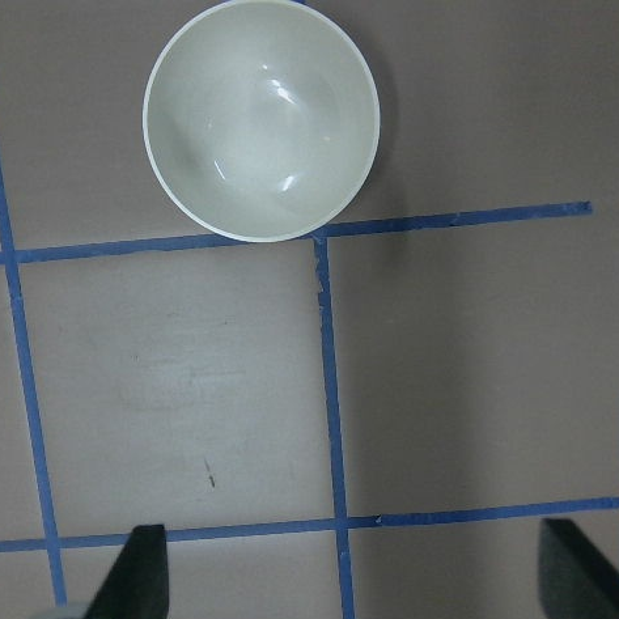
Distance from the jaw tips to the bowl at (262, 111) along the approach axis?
It's 0.309 m.
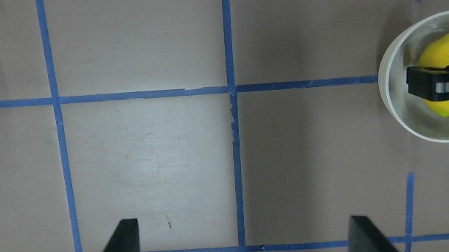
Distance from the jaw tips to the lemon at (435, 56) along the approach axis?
It's 0.244 m.
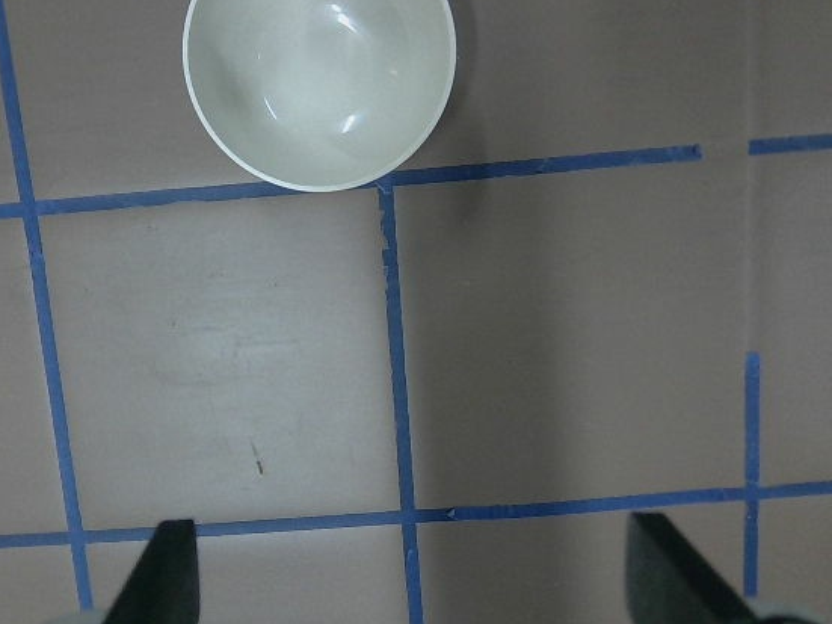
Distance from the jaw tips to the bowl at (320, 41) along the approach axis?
It's 0.309 m.
